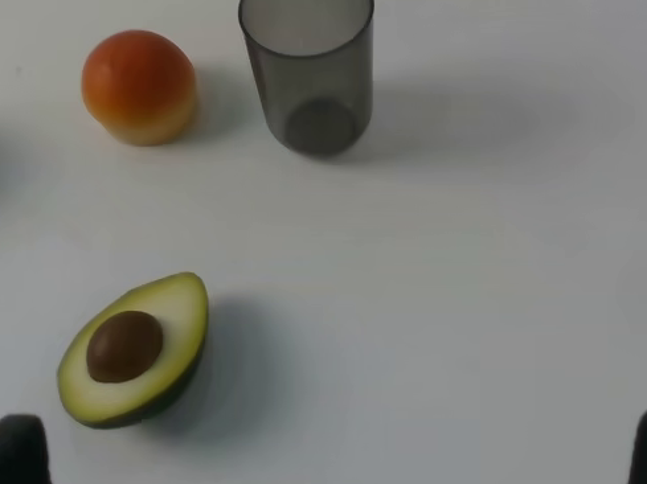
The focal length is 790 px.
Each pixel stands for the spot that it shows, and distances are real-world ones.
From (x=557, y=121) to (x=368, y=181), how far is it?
11.8 centimetres

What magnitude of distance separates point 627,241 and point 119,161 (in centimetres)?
29.3

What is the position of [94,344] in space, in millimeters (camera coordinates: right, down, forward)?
(-108, 48, 375)

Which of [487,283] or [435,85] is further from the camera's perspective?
[435,85]

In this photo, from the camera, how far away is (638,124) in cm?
47.0

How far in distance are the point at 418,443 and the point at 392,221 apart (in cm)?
12.4

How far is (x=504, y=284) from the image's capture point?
425 mm

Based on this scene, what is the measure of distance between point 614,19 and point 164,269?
0.320 meters

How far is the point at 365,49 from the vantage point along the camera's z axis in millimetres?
407

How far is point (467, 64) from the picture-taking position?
49.9 cm

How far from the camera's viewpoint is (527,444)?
1.262 ft

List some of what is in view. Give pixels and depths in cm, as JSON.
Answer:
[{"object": "halved avocado", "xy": [134, 351], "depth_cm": 37.2}]

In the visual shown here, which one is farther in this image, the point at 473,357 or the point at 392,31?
the point at 392,31

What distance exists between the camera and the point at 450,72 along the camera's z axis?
1.628ft

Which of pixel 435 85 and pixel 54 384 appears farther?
pixel 435 85

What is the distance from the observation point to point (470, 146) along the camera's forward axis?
46.9cm

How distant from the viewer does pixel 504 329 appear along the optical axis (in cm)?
41.3

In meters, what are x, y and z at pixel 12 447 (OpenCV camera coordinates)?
(-0.042, 0.028, 0.107)
